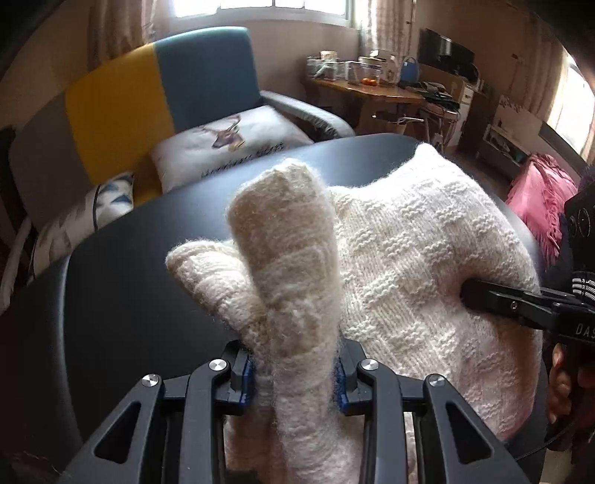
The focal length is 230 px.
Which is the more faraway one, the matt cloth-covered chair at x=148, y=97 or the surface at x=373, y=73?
surface at x=373, y=73
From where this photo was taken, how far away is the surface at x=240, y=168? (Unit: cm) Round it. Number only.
38
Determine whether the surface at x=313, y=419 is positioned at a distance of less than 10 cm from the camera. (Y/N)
Y
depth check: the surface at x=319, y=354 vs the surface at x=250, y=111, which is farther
surface at x=250, y=111
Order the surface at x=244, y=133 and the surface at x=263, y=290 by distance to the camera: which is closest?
surface at x=263, y=290
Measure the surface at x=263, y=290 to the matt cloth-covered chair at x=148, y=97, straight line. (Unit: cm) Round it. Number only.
90
